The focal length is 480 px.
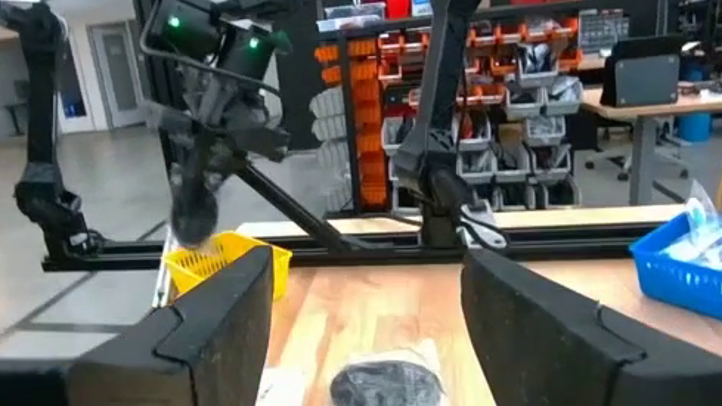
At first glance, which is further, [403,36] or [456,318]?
[403,36]

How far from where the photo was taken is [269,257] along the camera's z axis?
0.320ft

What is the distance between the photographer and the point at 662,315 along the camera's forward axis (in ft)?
1.68

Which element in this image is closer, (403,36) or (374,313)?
(374,313)

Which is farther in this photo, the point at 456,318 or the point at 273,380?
the point at 456,318

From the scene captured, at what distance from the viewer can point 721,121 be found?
3835mm

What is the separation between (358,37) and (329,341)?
220.7 cm

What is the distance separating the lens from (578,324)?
0.236ft

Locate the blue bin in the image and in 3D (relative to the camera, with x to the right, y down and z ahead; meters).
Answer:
(706, 275), at (0.331, 0.069, 0.491)

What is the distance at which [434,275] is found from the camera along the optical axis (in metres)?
0.63

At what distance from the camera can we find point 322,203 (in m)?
3.35

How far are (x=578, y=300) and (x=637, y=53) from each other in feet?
7.30

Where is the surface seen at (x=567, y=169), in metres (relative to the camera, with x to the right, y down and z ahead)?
(0.896, -0.151, 2.166)

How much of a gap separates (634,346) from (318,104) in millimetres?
2776

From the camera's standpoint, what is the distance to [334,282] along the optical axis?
634 millimetres

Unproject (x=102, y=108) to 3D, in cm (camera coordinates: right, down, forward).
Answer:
(-275.2, -100.2, 479.4)

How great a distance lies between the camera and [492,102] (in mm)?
2122

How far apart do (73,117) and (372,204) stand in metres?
3.79
